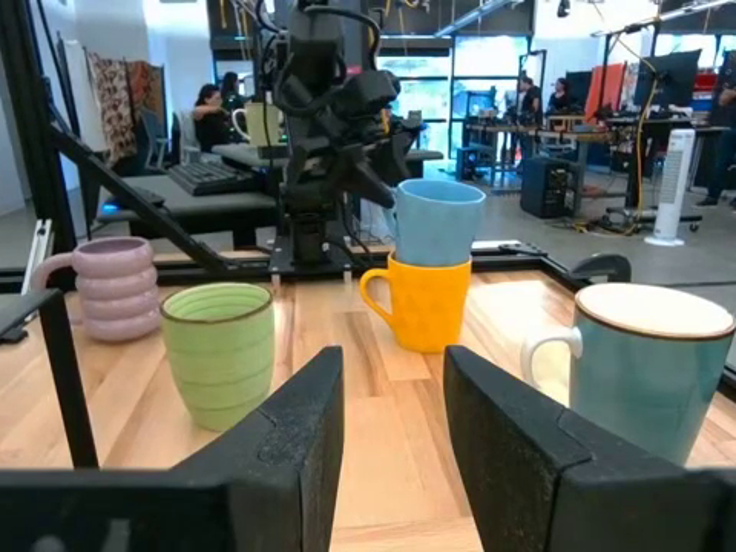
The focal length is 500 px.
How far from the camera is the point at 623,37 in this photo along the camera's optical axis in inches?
191.63

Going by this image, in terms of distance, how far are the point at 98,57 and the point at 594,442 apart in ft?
18.42

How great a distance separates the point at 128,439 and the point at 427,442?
23.9cm

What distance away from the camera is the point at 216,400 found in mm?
381

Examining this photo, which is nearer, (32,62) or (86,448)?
(86,448)

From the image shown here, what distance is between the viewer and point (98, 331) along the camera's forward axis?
0.55 m

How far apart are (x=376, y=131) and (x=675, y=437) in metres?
0.41

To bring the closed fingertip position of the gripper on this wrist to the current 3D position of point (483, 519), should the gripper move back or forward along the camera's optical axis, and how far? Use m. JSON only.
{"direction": "back", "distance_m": 0.025}

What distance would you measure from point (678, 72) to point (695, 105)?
413 millimetres

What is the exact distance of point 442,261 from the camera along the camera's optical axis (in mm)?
504

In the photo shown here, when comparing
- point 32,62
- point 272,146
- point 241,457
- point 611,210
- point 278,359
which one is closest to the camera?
point 241,457

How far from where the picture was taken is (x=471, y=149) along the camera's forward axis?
5.30m

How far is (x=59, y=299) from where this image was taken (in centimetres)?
19.7

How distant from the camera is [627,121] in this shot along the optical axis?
4440 mm

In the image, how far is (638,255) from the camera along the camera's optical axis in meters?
3.91

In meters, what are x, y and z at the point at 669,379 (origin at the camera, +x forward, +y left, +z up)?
(0.308, -0.185, -0.064)

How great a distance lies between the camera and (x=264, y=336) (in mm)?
386

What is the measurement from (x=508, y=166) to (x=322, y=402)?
564.5 centimetres

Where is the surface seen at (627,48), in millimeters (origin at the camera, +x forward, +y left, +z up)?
(4481, -2306, 2022)

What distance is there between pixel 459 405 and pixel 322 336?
488mm

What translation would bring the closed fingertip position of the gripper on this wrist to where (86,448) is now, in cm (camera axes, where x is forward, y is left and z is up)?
(10.9, 13.4, -5.8)

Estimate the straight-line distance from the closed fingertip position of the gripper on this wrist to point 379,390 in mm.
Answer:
366

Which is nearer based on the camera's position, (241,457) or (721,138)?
(241,457)

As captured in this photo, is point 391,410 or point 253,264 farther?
point 253,264

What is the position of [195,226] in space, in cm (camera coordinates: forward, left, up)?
(101.7, 35.7, 10.3)

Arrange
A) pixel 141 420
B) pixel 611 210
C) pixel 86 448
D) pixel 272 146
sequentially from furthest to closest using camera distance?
pixel 611 210
pixel 272 146
pixel 141 420
pixel 86 448

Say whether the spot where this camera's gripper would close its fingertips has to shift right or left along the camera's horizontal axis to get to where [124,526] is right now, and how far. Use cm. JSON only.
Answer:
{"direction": "left", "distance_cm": 2.5}
